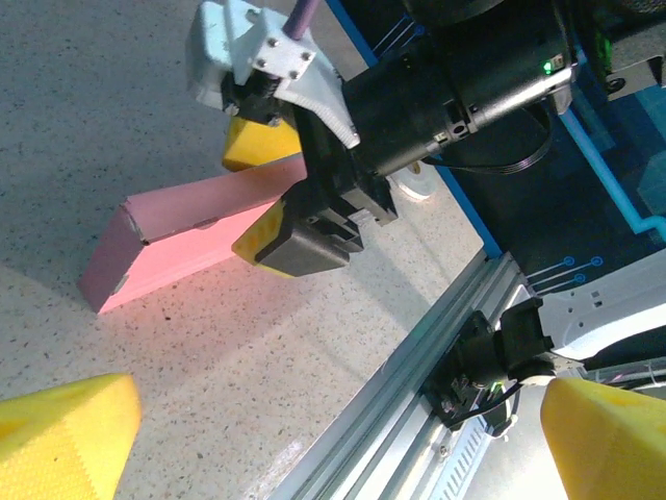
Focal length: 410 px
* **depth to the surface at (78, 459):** 7.4 centimeters
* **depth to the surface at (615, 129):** 61.9 centimeters
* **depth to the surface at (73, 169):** 33.8 centimeters
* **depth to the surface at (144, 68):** 42.7 centimeters
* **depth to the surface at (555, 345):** 42.4 centimeters
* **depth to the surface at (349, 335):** 45.3 centimeters
